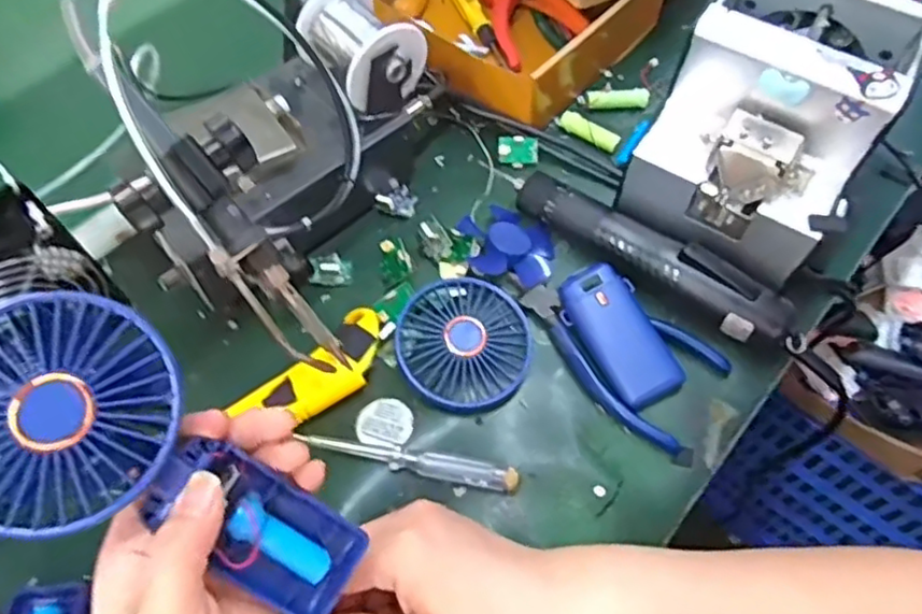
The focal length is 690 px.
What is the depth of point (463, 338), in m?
0.437
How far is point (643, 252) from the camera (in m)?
0.457
